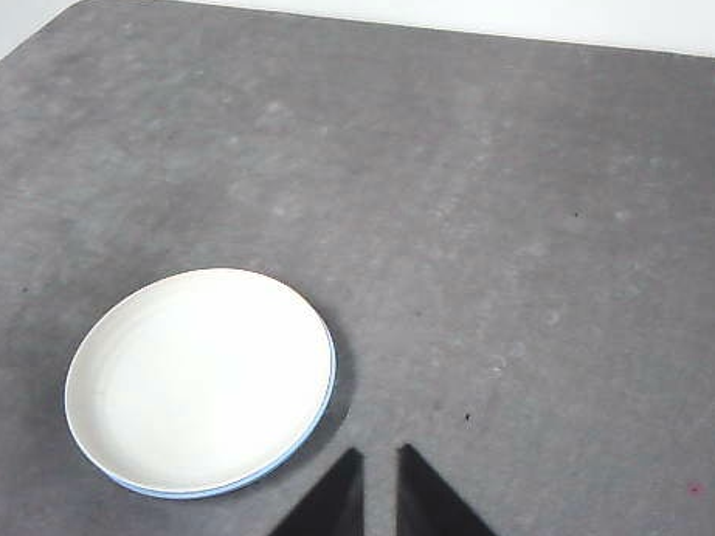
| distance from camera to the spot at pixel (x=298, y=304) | 57.3 cm |
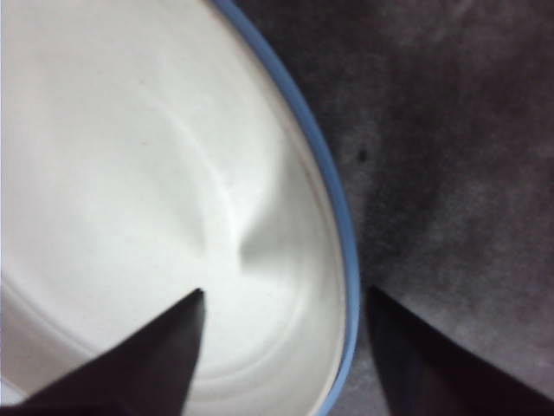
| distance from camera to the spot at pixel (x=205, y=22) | 9.8 cm |
